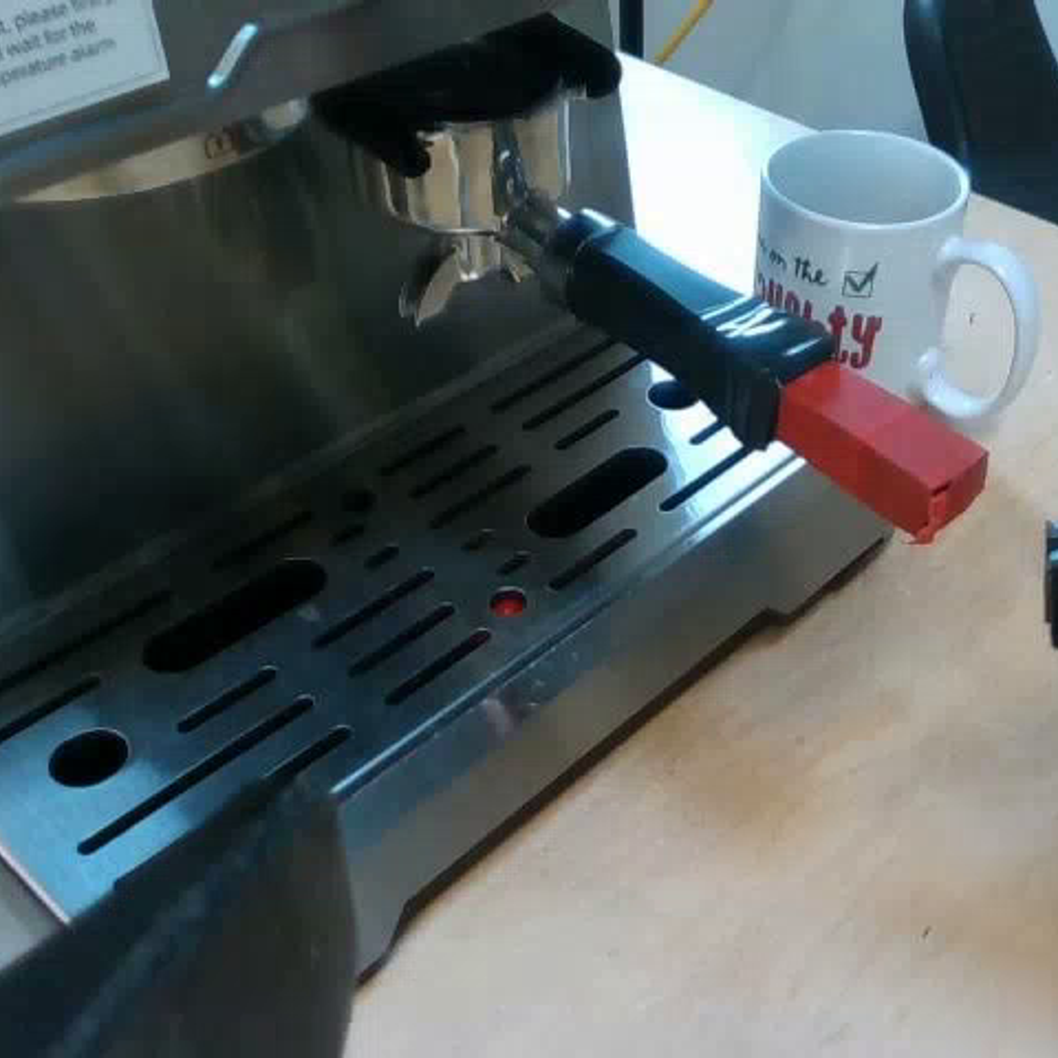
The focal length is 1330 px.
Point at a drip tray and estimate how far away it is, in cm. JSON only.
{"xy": [565, 691], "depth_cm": 37.7}
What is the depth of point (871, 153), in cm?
54.8
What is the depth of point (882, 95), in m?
1.538
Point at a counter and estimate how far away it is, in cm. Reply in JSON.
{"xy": [918, 794], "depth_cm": 41.6}
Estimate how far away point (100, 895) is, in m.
0.313
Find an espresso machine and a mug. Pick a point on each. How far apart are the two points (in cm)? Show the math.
Espresso machine: pixel (170, 333), depth ≈ 37.1 cm
Mug: pixel (867, 254), depth ≈ 49.6 cm
Offset across the image ≈ 21.2 cm
Depth offset = 49.6 - 37.1 = 12.5 cm
Distance = √(offset across the image² + depth offset²) = √(21.2² + 12.5²) = 24.6 cm
